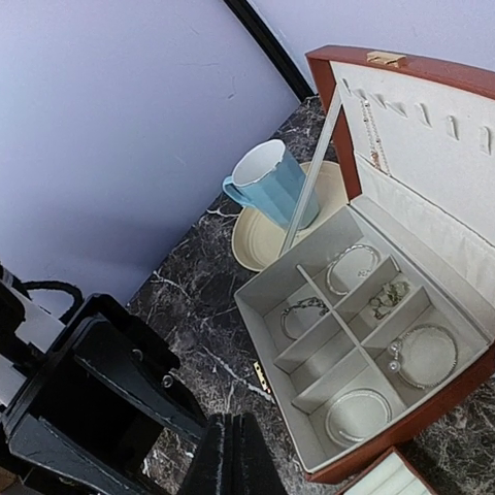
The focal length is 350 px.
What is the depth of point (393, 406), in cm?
26.6
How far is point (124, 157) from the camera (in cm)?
64.1
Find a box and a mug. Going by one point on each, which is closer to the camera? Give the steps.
Box: at (452, 149), depth ≈ 18.9 cm
Mug: at (266, 180), depth ≈ 41.0 cm
Depths: 18.9 < 41.0
Closer to the camera: box
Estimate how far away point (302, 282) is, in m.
0.42
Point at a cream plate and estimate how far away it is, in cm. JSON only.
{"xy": [257, 239], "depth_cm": 52.9}
